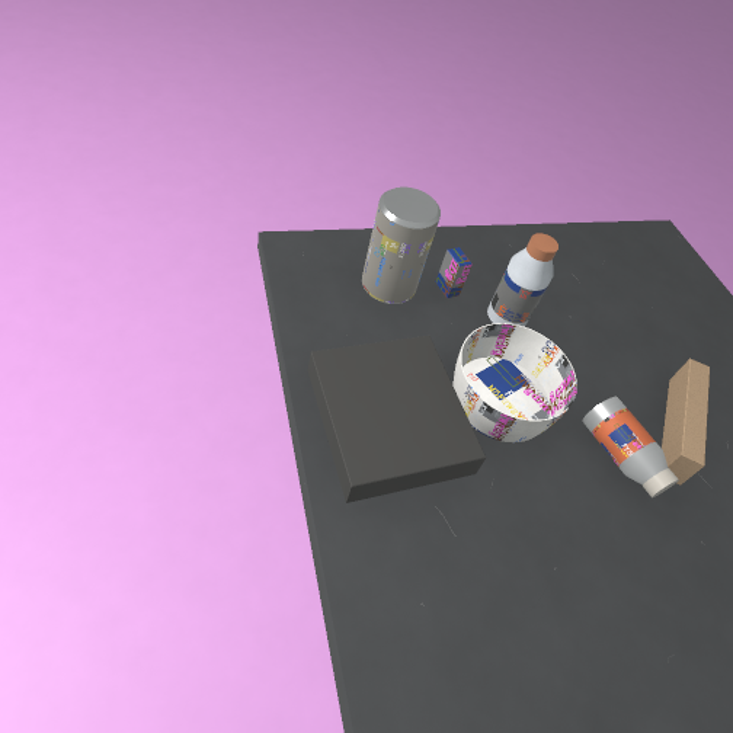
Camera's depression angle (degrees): 52 deg
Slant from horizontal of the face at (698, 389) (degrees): 0 deg
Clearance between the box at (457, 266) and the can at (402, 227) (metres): 0.03 meters
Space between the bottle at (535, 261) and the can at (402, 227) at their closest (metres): 0.09 meters
